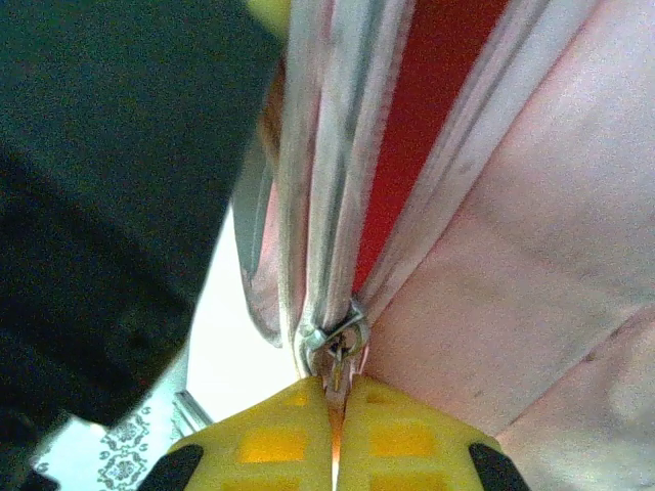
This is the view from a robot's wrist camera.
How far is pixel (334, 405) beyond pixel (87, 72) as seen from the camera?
3.8cm
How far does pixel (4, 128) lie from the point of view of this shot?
4.0cm
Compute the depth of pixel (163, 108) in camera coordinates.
4.4cm
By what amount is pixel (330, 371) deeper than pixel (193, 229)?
4.2cm
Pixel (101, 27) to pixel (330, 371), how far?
7.3cm
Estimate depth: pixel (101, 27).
4.3cm
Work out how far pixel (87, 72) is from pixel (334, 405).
6.9cm
